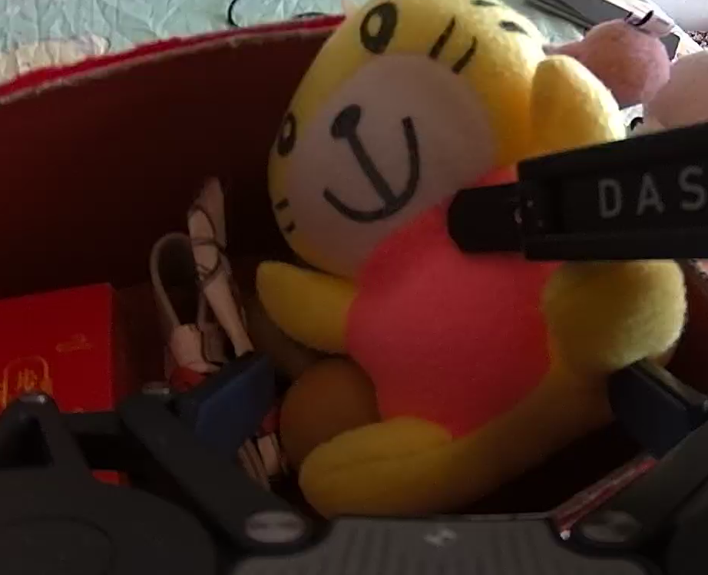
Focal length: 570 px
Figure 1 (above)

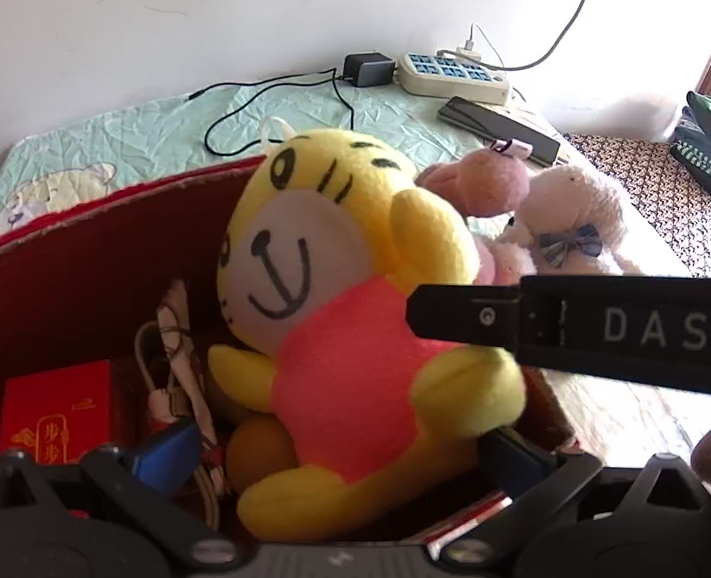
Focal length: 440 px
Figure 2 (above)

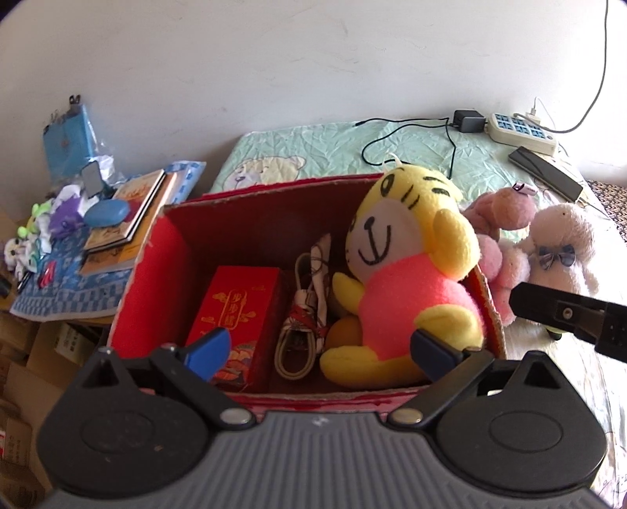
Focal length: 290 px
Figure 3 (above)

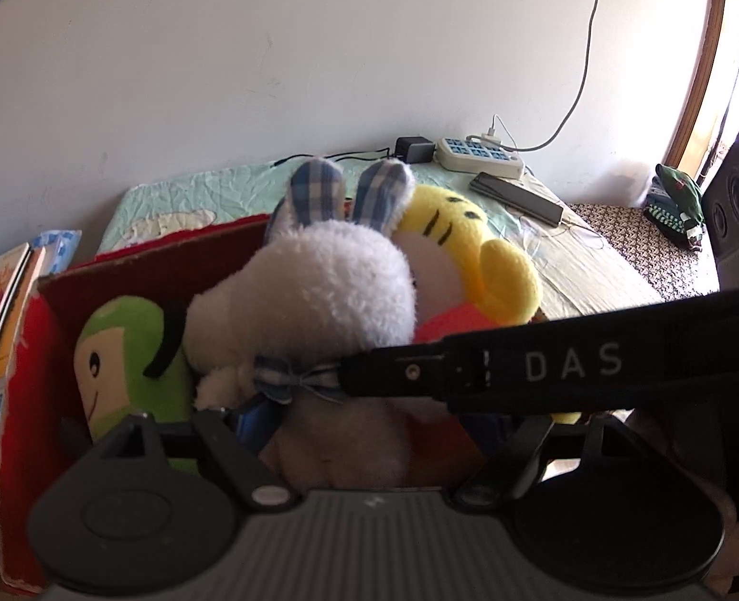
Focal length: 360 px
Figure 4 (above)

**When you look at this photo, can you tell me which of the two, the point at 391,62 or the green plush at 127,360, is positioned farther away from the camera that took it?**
The point at 391,62.

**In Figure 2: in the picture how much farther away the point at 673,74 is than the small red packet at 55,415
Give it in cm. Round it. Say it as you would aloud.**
Sixty-seven centimetres.

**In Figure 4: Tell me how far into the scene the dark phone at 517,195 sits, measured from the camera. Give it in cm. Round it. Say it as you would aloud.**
Fifty-five centimetres.

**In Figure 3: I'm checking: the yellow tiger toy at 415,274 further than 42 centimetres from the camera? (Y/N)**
N.

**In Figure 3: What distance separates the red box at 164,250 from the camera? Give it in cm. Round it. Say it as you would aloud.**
Twenty-eight centimetres.

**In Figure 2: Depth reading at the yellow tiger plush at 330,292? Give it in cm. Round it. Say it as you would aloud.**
Sixteen centimetres.

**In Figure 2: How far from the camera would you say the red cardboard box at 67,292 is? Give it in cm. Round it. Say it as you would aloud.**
Twenty centimetres.

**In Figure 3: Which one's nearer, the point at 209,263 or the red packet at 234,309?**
The red packet at 234,309.

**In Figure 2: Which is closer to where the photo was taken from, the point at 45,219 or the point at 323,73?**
The point at 45,219.

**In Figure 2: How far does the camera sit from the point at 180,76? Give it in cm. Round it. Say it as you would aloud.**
Fifty-one centimetres.

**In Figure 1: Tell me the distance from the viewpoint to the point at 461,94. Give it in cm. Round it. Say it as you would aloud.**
Fifteen centimetres.

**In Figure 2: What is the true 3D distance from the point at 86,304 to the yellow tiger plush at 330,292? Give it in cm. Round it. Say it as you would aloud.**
Fifteen centimetres.

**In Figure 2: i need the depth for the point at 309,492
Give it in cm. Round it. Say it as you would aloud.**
Sixteen centimetres.

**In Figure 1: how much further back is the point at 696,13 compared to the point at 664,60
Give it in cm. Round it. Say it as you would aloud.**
Sixty-one centimetres.

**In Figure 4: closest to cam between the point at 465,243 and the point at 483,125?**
The point at 465,243.

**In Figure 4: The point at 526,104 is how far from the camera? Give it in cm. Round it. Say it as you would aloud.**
Sixty-six centimetres.

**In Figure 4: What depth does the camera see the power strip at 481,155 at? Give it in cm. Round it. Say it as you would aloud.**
Sixty centimetres.

